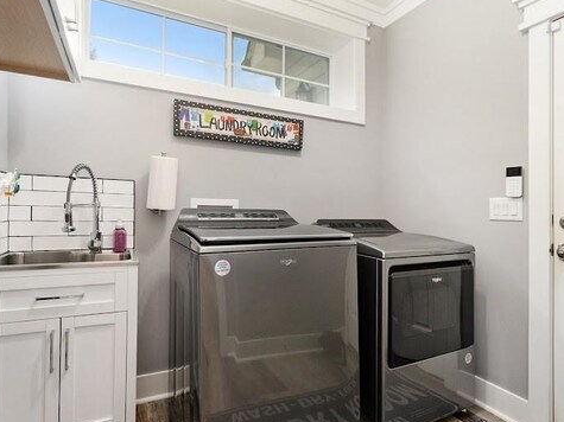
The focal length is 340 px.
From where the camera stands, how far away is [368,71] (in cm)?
272

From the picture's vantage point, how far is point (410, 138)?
2.52 m

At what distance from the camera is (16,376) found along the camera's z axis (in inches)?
53.2

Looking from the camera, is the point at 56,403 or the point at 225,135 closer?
the point at 56,403

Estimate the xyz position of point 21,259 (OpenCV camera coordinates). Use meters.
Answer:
(-1.27, 0.23, 1.72)

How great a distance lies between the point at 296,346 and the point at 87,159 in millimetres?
1471

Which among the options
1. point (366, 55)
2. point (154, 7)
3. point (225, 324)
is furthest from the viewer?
point (366, 55)

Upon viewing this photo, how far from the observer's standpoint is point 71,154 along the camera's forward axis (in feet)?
6.11

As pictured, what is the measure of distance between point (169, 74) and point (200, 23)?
477mm

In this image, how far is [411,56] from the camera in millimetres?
2507

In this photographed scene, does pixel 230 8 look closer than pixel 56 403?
No

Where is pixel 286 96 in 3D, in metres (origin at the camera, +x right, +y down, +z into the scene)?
(0.04, -0.89, 2.66)

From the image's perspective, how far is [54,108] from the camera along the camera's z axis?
1830 mm

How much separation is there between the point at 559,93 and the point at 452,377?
157cm

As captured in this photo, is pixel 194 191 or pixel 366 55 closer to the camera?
pixel 194 191

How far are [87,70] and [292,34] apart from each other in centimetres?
147

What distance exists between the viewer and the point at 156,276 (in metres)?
2.05

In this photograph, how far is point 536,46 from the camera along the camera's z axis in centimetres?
172

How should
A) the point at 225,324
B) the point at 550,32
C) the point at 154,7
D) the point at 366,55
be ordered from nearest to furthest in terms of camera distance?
1. the point at 225,324
2. the point at 550,32
3. the point at 154,7
4. the point at 366,55

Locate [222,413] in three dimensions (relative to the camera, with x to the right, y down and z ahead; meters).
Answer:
(-0.22, 0.76, 1.31)

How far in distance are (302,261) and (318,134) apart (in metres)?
1.34

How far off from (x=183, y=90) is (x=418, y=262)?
167cm

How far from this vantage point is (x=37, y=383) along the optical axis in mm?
1376
